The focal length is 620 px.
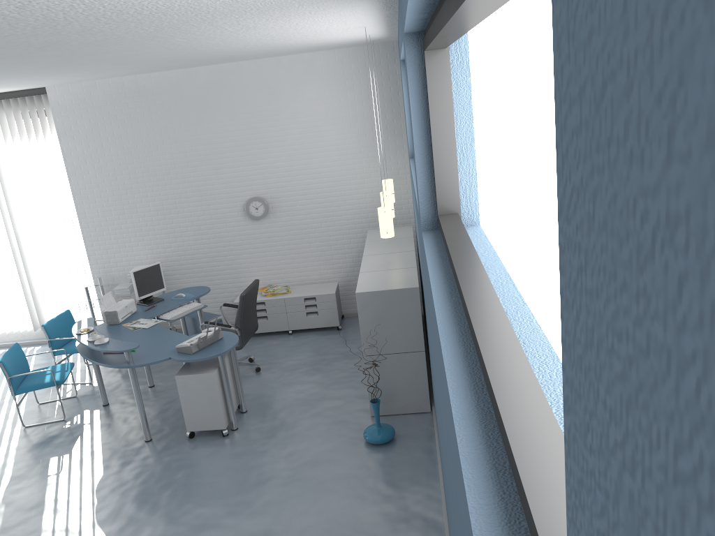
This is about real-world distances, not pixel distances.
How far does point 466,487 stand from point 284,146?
6516 millimetres

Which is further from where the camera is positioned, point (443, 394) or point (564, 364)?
point (443, 394)

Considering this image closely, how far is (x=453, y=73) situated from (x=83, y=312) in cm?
679

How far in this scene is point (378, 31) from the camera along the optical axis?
5360 millimetres

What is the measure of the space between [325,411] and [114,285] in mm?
3844

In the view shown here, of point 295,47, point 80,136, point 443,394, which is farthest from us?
point 80,136

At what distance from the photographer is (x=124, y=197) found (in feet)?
25.0

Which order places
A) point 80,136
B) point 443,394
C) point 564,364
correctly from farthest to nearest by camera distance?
point 80,136 > point 443,394 > point 564,364

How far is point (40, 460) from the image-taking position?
5351 mm

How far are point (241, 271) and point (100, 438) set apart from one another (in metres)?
2.80

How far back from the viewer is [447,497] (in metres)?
3.23

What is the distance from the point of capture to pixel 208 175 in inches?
294

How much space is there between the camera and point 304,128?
7.24 meters

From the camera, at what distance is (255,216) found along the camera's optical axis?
753 centimetres

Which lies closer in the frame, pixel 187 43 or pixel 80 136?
pixel 187 43

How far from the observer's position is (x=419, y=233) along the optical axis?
395 cm

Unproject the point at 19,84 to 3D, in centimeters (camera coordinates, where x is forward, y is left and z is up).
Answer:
(640, 349, 190)

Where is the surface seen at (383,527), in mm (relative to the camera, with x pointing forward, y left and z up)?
(4019, -170, -1688)

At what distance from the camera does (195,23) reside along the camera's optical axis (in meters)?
3.49

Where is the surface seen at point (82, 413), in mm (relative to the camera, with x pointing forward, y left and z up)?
(6117, 2721, -1438)

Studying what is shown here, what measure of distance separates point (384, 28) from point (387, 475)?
11.9ft

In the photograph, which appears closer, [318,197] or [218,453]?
[218,453]

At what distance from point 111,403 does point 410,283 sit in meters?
3.37
